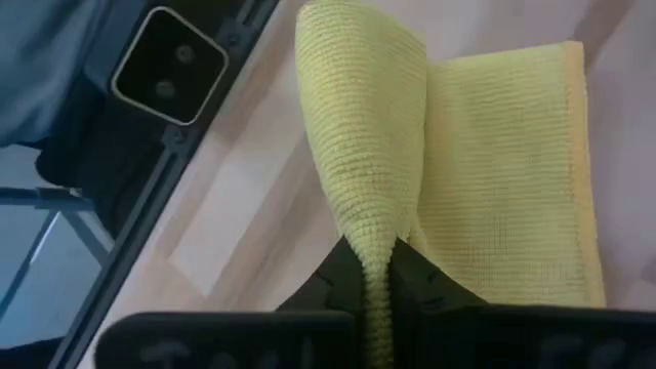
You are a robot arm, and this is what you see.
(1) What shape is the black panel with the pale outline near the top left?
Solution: It is a square with rounded corners.
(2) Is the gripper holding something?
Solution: Yes, it is.
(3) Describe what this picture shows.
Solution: A dark gripper pinches a ribbed yellow cloth above a pale wood-look surface, with a dark table edge to the left.
(4) Which has the lower depth value, the point at column 466, row 105 or the spot seen at column 374, row 241?
Solution: the spot seen at column 374, row 241
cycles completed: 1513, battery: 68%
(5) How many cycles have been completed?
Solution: 1513 cycles have been completed.
(6) Say which is more distant from the camera: the point at column 353, row 46 or the point at column 562, row 19.
Solution: the point at column 562, row 19
